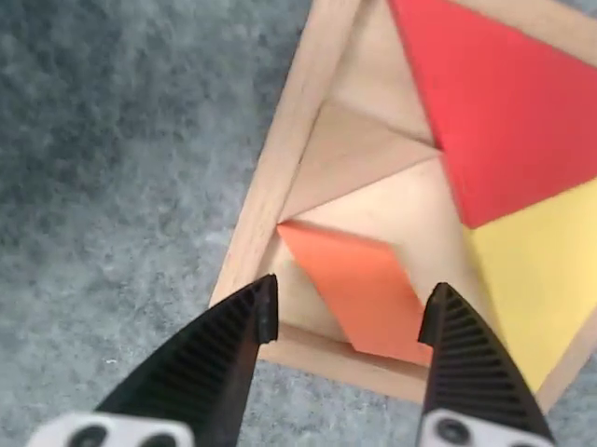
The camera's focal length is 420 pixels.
camera depth of the square wooden tray @ 281,158 = 11.6 cm
the surface at 495,39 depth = 10.5 cm
camera-to-plain wood triangle @ 359,150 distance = 11.6 cm
